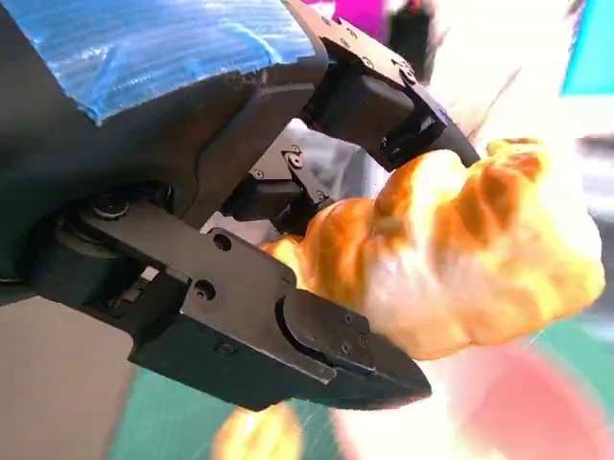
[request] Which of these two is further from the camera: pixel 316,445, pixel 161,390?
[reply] Pixel 161,390
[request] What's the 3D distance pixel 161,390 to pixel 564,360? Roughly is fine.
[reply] 0.46 m
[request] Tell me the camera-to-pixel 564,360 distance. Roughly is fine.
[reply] 0.43 m
